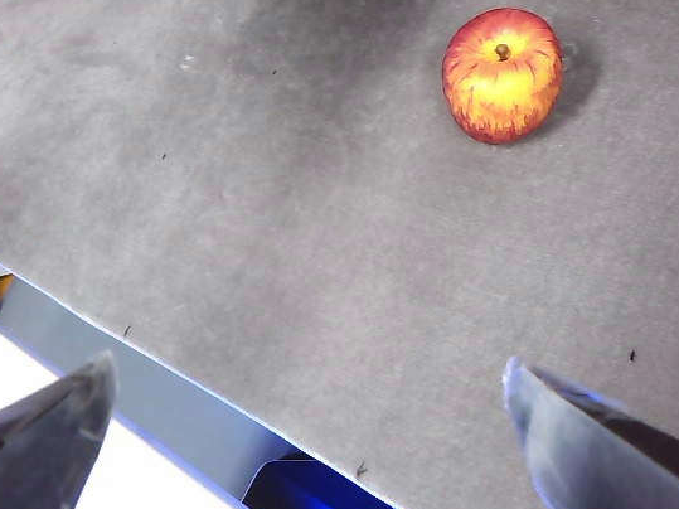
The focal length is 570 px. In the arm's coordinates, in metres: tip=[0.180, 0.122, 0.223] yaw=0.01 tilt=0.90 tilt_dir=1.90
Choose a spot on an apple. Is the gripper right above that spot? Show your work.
Apple: pixel (503, 76)
Where the gripper would land: (455, 477)
Offset right in the image ≈ 0.058 m
Offset up in the image ≈ 0.204 m
Image right, in the arm's axes = (cos(yaw), sin(yaw)) = (cos(0.01), sin(0.01)) = (1.000, 0.010)
Image up, in the arm's axes = (-sin(yaw), cos(yaw)) = (-0.010, 1.000)
Move = offset right × image right + offset up × image up = 0.058 × (1.000, 0.010) + 0.204 × (-0.010, 1.000) = (0.056, 0.205) m
New position = tip + move = (0.180, 0.122) + (0.056, 0.205) = (0.236, 0.327) m
Length of the move = √(0.056² + 0.205²) = 0.213 m
Lined up (within 0.02 m)? 0.213 ≥ 0.02, so no
